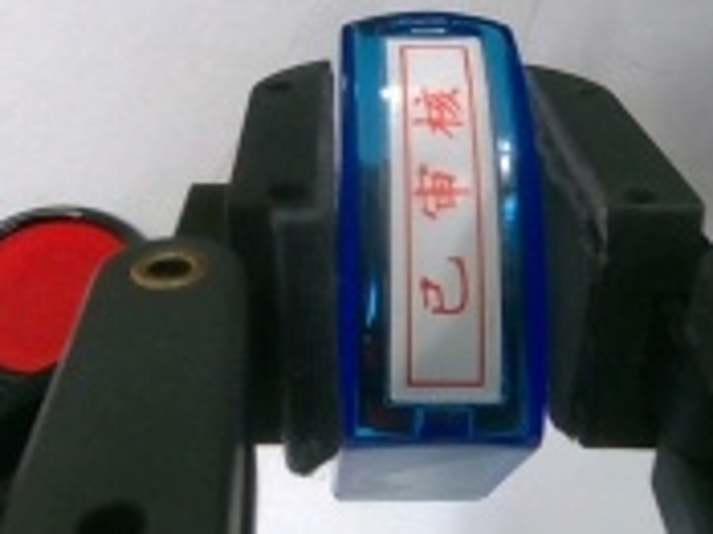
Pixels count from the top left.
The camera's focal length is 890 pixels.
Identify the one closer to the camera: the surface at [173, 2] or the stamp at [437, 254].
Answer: the stamp at [437, 254]
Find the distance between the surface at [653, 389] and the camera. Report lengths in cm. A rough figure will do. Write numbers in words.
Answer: nine centimetres
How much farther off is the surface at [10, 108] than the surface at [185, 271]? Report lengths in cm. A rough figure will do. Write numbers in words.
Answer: twenty-five centimetres
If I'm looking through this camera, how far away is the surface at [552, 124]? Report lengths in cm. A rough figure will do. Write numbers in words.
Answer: ten centimetres
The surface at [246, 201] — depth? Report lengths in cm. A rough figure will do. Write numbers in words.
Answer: eight centimetres
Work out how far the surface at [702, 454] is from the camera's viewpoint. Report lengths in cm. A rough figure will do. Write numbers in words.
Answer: eight centimetres
